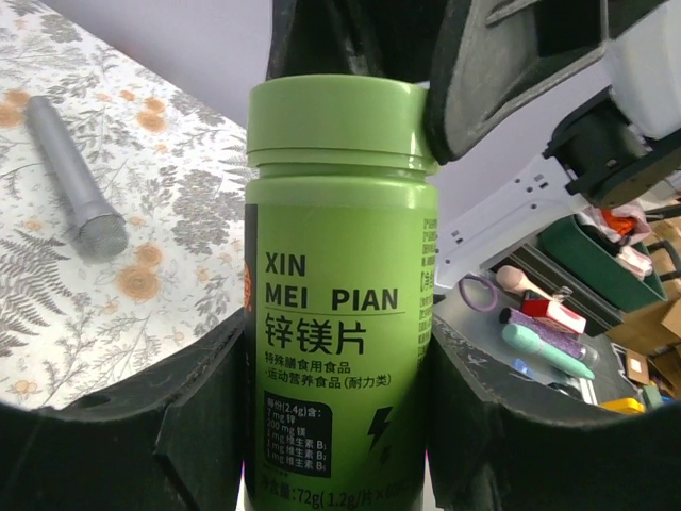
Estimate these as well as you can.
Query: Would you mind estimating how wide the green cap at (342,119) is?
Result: 0.018 m.
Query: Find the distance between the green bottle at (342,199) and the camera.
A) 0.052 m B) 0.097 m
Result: B
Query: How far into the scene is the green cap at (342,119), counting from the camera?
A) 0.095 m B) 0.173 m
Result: A
